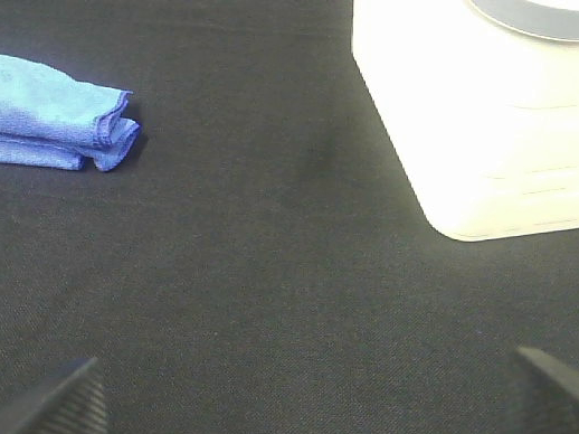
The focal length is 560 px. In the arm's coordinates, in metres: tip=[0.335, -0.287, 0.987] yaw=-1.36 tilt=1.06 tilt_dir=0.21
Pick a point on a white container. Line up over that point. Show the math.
White container: pixel (511, 123)
Going straight down, the gripper lands: below the image
Error right in the image ≈ 0.140 m
Error up in the image ≈ 0.235 m
Image right, in the arm's axes = (cos(yaw), sin(yaw)) = (cos(-1.36), sin(-1.36)) = (0.209, -0.978)
Image up, in the arm's axes = (-sin(yaw), cos(yaw)) = (0.978, 0.209)
Move = error right * image right + error up * image up = 0.140 * (0.209, -0.978) + 0.235 * (0.978, 0.209) = (0.259, -0.088) m
New position = tip + move = (0.335, -0.287) + (0.259, -0.088) = (0.594, -0.375) m
Distance to move = sqrt(0.259^2 + (-0.088)^2) = 0.274 m
Lined up to begin with (within 0.02 m)? 0.274 >= 0.02, so no
